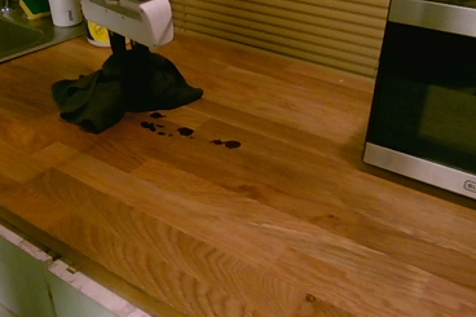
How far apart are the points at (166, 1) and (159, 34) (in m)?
0.048
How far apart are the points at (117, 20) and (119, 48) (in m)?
0.060
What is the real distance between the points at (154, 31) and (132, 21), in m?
0.055
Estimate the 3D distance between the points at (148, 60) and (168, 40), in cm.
8.9
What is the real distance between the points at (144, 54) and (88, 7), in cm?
13.1
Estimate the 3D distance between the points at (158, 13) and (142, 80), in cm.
15.4
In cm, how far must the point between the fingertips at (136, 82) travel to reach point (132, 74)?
1.8
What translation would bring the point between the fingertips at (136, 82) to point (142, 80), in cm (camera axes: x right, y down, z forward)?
1.4, 0.1, -2.5
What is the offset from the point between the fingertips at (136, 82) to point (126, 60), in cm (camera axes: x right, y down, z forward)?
-1.6, -3.6, -1.4
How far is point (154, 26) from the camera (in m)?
0.740
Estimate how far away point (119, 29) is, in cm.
81.4
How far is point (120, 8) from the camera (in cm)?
78.9
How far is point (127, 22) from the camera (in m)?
0.789
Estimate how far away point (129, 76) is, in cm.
89.3
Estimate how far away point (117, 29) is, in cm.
82.0
